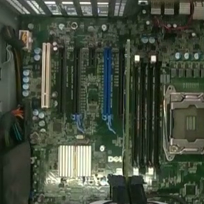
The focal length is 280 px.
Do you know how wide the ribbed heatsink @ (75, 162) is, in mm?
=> ~44 mm
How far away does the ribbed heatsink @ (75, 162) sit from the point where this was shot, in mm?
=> ~375 mm
